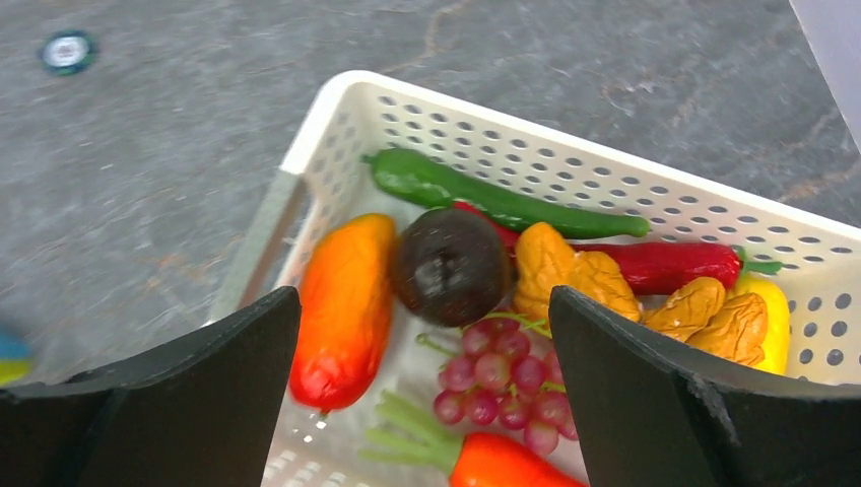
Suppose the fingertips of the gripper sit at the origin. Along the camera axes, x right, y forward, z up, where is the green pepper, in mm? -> (-5, 117, 56)
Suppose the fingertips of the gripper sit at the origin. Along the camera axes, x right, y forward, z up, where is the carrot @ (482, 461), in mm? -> (29, 70, -92)
